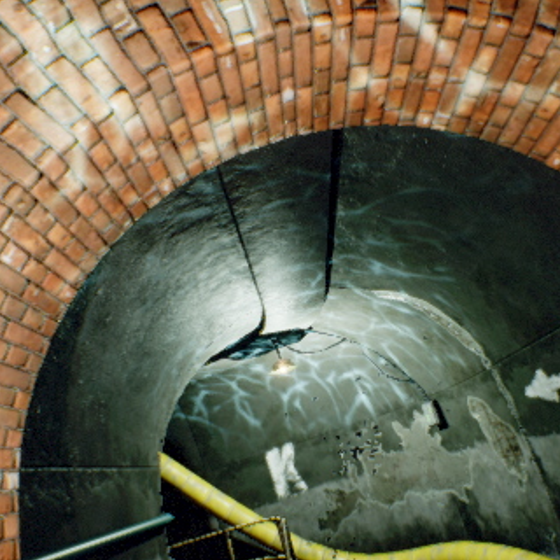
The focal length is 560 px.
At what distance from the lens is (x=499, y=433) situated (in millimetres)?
7331

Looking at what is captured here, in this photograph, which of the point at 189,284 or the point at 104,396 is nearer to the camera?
the point at 104,396

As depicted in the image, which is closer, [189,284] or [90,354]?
[90,354]

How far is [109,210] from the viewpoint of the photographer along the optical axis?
98.3 inches

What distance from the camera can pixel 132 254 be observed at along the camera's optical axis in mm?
4302

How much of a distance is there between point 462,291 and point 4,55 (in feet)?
16.7

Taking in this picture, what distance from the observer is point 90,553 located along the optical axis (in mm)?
4190

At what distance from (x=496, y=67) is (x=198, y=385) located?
8.94m

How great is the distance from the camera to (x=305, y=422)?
1089cm

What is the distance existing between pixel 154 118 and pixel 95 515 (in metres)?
3.74

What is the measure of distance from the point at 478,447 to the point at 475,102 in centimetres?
678

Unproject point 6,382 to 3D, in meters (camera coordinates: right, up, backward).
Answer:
(-1.07, -0.41, -2.27)

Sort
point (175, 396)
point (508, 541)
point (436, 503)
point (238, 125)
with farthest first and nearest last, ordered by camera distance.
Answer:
point (436, 503) > point (508, 541) > point (175, 396) > point (238, 125)

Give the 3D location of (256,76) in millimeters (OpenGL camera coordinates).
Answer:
(-83, 803, -2337)

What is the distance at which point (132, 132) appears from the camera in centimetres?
226

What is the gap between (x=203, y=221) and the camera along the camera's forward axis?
468cm

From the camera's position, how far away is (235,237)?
521cm

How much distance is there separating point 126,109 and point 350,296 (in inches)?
230

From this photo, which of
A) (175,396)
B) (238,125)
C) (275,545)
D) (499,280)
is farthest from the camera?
(275,545)

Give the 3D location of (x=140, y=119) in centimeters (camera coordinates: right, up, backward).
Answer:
(-52, 60, -224)

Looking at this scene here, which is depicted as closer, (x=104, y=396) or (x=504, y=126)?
(x=504, y=126)

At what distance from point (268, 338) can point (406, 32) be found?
671 cm

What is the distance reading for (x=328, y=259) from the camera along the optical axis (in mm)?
6412
